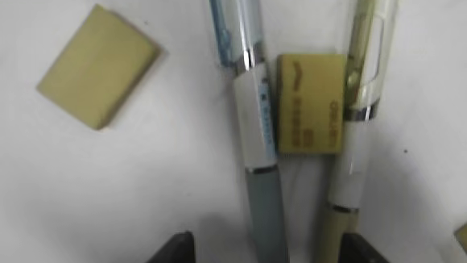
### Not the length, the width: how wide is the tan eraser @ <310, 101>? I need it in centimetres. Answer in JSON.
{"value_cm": 2.3}

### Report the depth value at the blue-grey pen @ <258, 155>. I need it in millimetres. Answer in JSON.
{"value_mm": 137}

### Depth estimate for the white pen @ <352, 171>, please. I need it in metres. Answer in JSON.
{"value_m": 0.144}

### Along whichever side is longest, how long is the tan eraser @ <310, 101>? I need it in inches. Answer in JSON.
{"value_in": 1.4}

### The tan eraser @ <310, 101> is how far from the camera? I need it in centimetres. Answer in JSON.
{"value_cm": 13.6}

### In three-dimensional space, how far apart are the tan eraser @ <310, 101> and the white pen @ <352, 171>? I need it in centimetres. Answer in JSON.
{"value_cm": 3.0}

